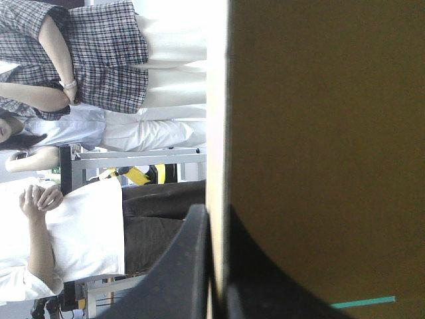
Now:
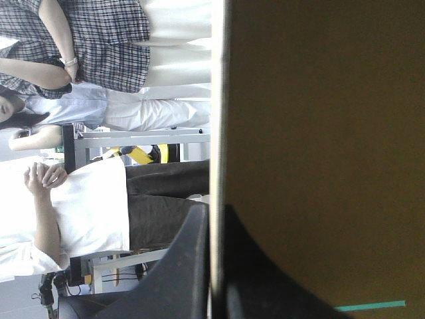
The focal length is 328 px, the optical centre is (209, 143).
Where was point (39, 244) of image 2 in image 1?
[32, 268]
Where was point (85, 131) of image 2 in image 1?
[82, 152]
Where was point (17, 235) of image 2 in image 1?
[11, 259]
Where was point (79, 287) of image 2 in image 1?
[72, 312]
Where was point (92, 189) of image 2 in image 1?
[88, 211]
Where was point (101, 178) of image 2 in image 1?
[98, 200]
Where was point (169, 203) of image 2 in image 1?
[165, 225]
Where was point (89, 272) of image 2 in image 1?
[83, 296]
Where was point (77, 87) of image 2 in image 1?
[76, 109]
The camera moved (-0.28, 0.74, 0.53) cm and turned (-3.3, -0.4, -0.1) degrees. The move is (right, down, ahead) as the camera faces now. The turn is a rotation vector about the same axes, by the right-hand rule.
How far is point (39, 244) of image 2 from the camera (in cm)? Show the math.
Match in image 1: (32, 268)
Lens distortion: small
Corrected for the turn = (32, 268) rotated by (3.3, 0.4, 0.1) degrees = (38, 246)
Shift in y = 246 - 244 = 2 px, too small to triangulate
Depth by eye ≈ 113.1 cm
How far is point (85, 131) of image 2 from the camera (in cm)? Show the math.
Match in image 1: (82, 152)
Lens distortion: small
Corrected for the turn = (82, 152) rotated by (3.3, 0.4, 0.1) degrees = (85, 133)
Shift in y = 133 - 131 = 2 px, too small to triangulate
Depth by eye ≈ 157.7 cm
